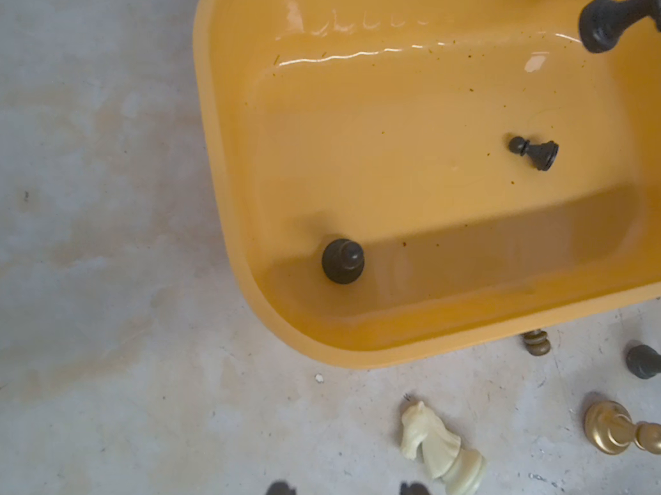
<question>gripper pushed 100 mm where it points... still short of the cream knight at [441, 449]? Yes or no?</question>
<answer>No.</answer>
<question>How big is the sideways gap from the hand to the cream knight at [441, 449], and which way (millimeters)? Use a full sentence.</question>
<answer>Measured sideways from the fingers, the position of the cream knight at [441, 449] is 50 mm right.</answer>
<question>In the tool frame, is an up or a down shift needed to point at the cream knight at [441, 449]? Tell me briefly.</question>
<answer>Shift down.</answer>
